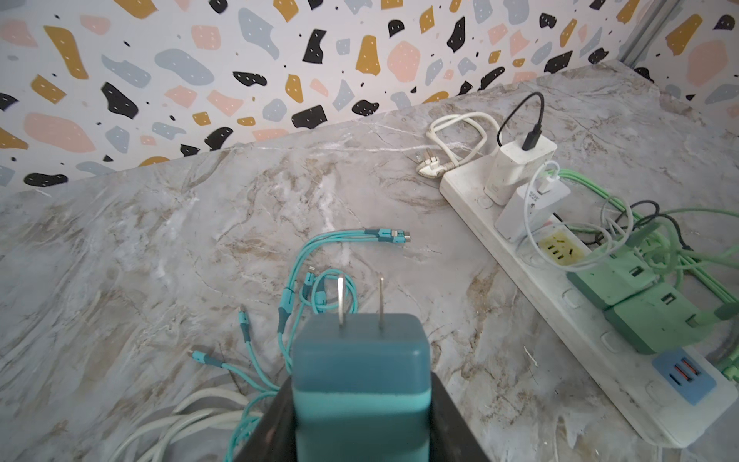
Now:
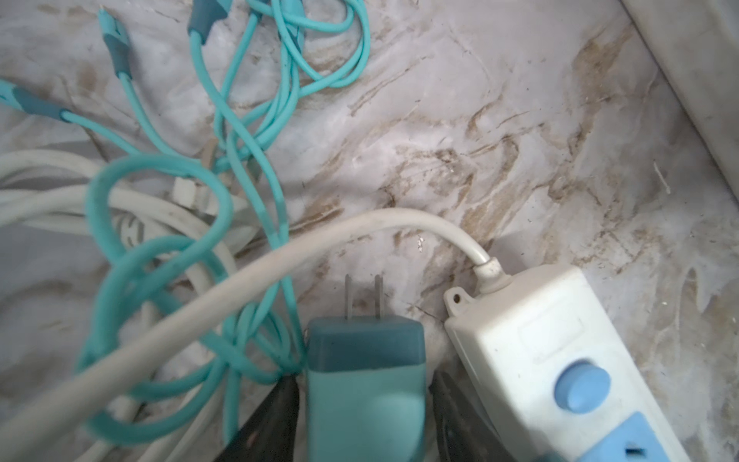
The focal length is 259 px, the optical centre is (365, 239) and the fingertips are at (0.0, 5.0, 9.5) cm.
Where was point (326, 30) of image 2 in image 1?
[335, 304]
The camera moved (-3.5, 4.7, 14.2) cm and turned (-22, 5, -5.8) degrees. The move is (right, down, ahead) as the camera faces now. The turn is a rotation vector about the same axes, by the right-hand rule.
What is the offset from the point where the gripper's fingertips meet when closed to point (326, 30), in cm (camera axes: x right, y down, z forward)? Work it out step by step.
Same point in image 1: (335, 304)
Lens distortion: small, but non-square pixels can throw off triangulation
Depth by eye ≈ 12.4 cm
Right of the camera ≈ -1.8 cm
Down from the camera ≈ -9.4 cm
Offset = (right, down, depth) - fingertips = (-1.8, -9.4, 12.4) - (0.0, 5.0, 9.5) = (-1.8, -14.4, 2.9) cm
Between the fingers? no
